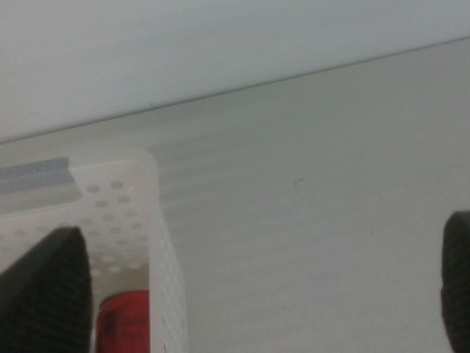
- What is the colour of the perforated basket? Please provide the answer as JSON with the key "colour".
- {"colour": "white"}
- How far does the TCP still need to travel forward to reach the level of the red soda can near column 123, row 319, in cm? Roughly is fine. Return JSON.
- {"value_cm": 27}
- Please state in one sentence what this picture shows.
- The picture shows a white perforated plastic basket with a red object inside it, resting on a pale surface between two dark gripper fingers.
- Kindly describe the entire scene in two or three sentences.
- A white plastic basket with round holes in its sides stands on a plain, light grey surface, and a red object is partly visible inside it. Dark, blurred gripper fingers appear at the left and right edges of the view. A white surface extends across the top of the scene, and most of the area to the right of the basket is empty.
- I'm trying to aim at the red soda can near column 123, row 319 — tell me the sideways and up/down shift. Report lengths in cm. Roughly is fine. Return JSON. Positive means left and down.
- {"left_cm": 9, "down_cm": 23}
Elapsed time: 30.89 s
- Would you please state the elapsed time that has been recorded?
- The elapsed time is 30.89 seconds.
